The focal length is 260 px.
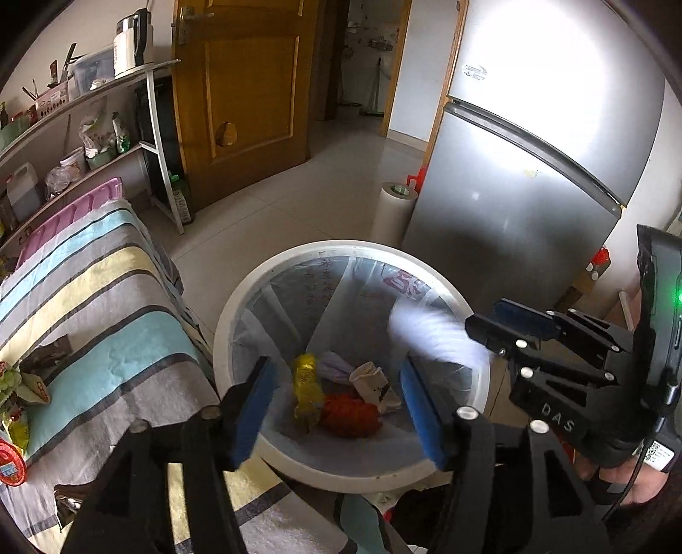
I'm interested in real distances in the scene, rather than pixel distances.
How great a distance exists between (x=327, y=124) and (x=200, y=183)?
1.79 m

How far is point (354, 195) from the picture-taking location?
129.6 cm

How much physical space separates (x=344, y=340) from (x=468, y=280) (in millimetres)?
490

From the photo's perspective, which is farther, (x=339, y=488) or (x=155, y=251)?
(x=155, y=251)

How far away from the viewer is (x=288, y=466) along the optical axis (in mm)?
143

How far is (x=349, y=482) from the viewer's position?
0.14 meters

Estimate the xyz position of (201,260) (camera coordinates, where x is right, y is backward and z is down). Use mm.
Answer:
(-508, -890, -122)

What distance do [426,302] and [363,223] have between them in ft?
2.98

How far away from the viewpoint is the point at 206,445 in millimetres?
57

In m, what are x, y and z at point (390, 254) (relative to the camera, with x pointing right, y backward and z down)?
(0.059, -0.283, -0.043)

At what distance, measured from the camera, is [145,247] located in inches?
9.23

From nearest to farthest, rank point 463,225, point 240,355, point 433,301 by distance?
point 240,355 → point 433,301 → point 463,225

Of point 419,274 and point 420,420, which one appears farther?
point 419,274

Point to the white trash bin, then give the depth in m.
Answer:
(239,298), 0.222 m

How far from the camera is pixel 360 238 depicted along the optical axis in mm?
1065

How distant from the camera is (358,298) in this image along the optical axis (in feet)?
1.06

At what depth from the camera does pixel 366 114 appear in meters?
2.75

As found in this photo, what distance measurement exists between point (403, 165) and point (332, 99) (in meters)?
1.33
